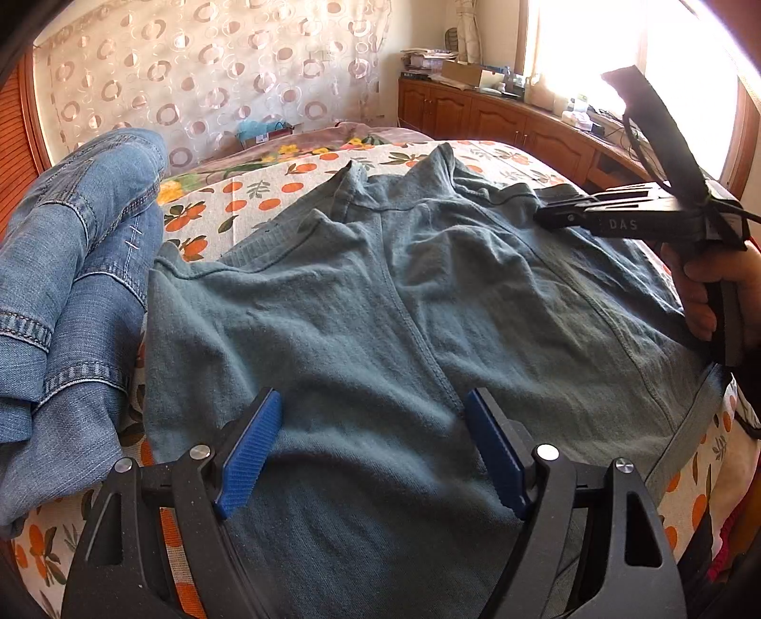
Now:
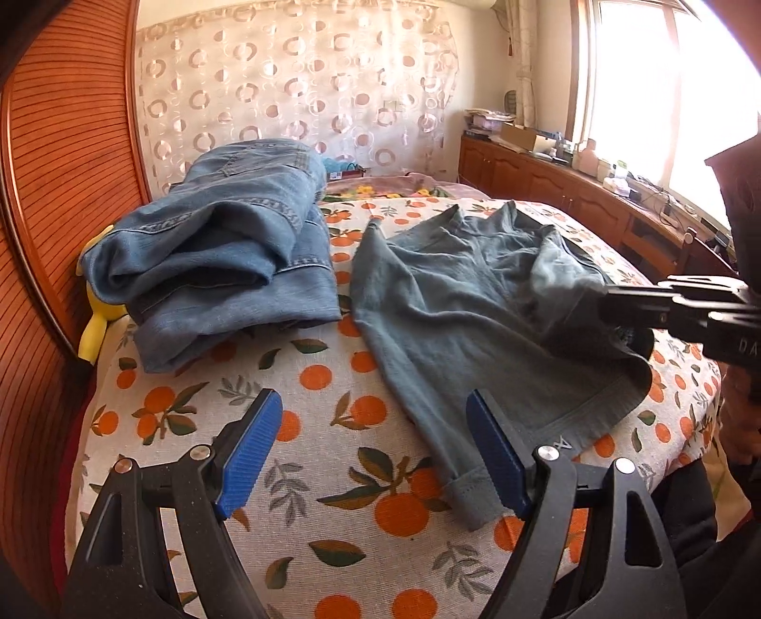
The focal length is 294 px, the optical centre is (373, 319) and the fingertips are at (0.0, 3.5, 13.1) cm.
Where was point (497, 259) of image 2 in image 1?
[410, 254]
